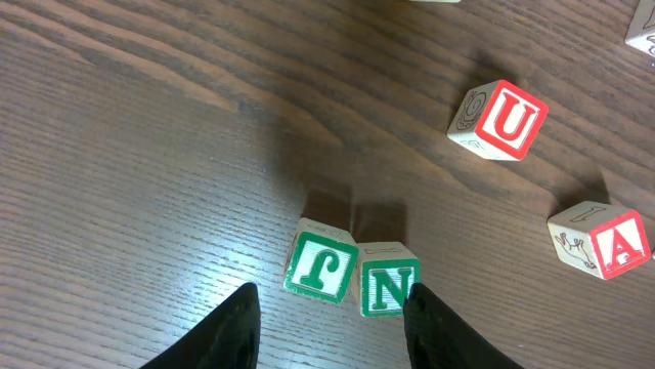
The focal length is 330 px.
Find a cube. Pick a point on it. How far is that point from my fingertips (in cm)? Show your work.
Where the fingertips would meet: pixel (326, 303), depth ~ 9.5 cm
Cube: pixel (603, 241), depth ~ 17.2 cm
Forward = object depth - fingertip depth = 17.2 - 9.5 = 7.7 cm
Right of the fingertips ~ 14.5 cm
Down from the fingertips ~ -0.4 cm
Distance = sqrt(forward**2 + right**2 + down**2) = sqrt(7.7**2 + 14.5**2 + (-0.4)**2) = 16.4 cm
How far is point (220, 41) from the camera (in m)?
0.171
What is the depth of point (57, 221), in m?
0.172
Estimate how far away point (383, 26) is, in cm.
17.9
